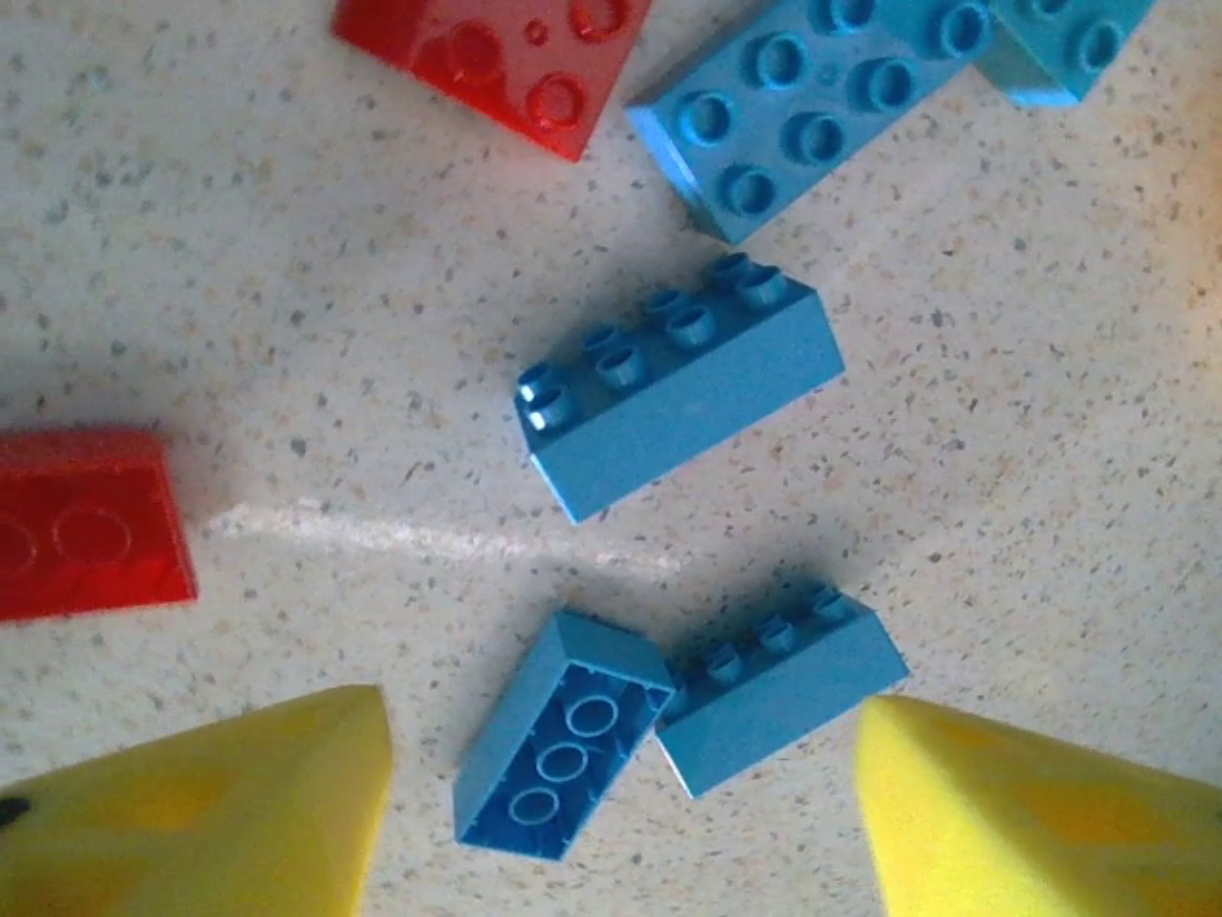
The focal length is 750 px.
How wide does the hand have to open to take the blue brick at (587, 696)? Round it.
4 cm
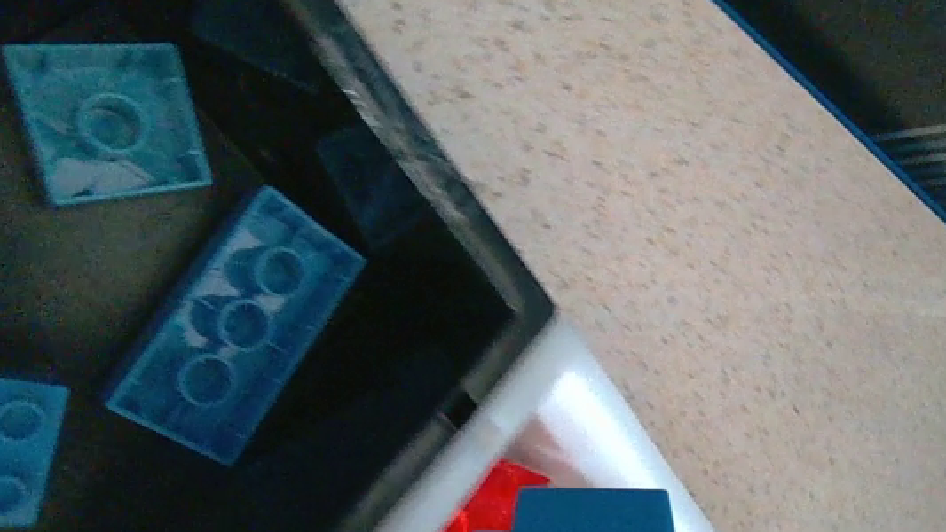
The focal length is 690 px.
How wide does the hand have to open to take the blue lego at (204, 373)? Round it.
3 cm
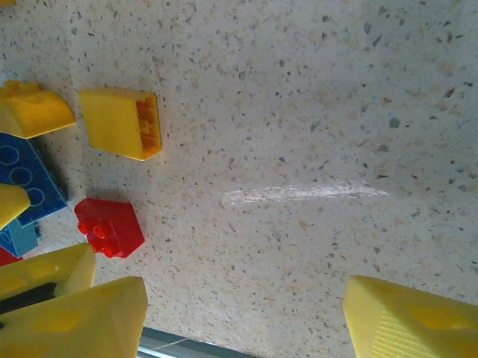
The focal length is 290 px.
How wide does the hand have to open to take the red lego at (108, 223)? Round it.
3 cm
